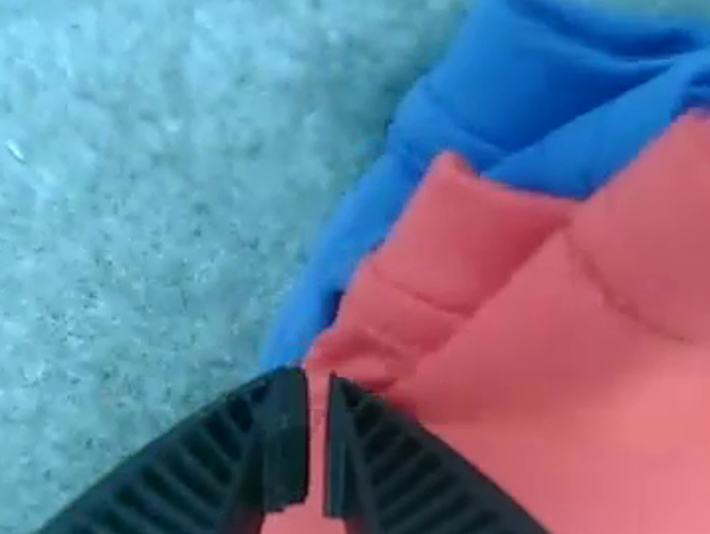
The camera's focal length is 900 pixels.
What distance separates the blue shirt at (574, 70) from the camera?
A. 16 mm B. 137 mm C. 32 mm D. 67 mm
B
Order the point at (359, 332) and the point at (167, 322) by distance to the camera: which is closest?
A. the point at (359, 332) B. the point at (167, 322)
A
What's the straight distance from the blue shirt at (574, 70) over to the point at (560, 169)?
15 mm
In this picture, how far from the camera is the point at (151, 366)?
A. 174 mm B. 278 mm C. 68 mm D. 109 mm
A
